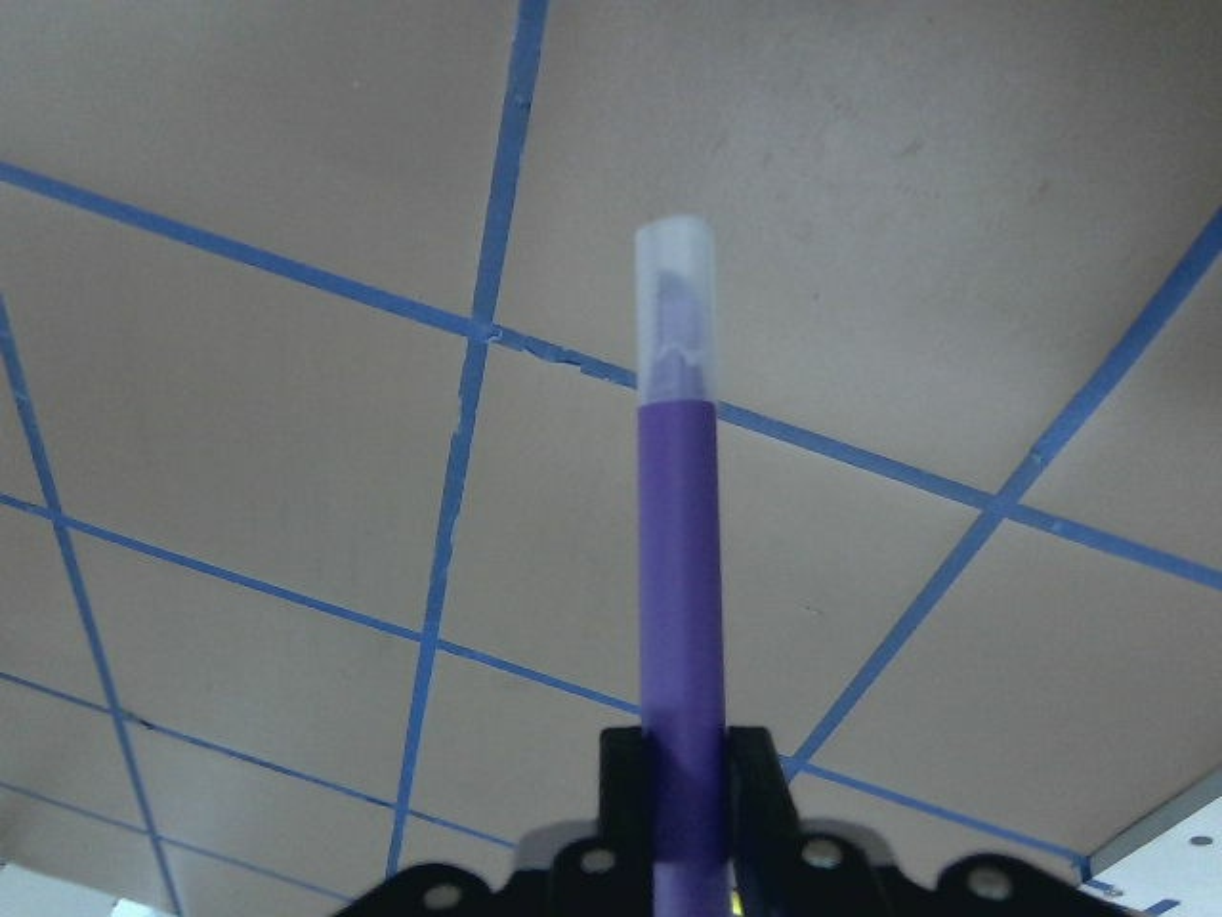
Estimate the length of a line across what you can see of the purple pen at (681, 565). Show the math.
True span ≈ 1.5 cm
Edges: (640, 567), (718, 565)
Span in pixels = √((718 − 640)² + (567 − 565)²) = 78 px
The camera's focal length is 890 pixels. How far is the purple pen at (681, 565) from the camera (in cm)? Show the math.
Distance = focal length × true span / span in pixels = 890 × 1.5 / 78 = 17.1 cm
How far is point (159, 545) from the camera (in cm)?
53.9
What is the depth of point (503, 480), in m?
0.440
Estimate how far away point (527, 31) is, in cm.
30.0
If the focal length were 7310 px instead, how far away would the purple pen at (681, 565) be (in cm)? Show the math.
Distance = focal length × true span / span in pixels = 7310 × 1.5 / 78 = 140.6 cm
